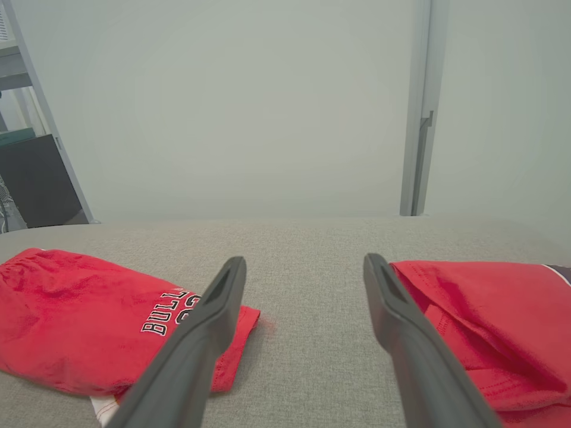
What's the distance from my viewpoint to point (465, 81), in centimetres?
66.1 centimetres
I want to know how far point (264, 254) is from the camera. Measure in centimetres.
38.7 centimetres
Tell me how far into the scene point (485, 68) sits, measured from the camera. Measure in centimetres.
64.5 centimetres
